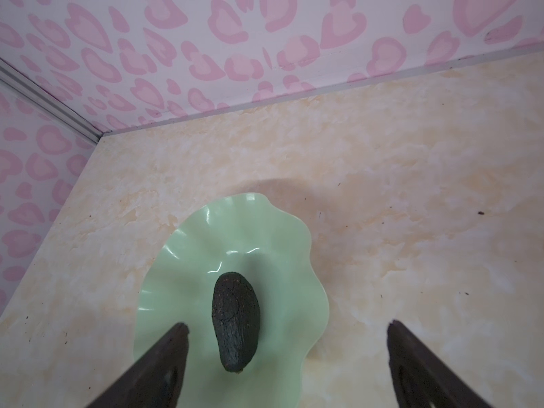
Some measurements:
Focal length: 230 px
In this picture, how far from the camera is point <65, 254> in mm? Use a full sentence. By my estimate, point <65, 254> is 500 mm from the camera.
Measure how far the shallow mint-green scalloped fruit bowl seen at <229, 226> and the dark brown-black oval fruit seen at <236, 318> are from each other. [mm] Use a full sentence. The vector from the shallow mint-green scalloped fruit bowl seen at <229, 226> to the dark brown-black oval fruit seen at <236, 318> has a length of 108 mm.
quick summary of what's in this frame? A wrist-camera view of two dark gripper fingers above a wavy-edged dish holding one dark elongated object, on a pale marbled surface beside heart-patterned walls.
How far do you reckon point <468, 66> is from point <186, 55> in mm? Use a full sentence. As the crow flies, point <468, 66> to point <186, 55> is 455 mm.
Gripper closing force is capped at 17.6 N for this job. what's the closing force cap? The closing force cap is 17.6 N.
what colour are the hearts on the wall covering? The hearts are pink.
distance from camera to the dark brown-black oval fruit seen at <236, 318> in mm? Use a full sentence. Relative to the camera, the dark brown-black oval fruit seen at <236, 318> sits at a depth of 237 mm.
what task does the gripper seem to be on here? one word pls Picking
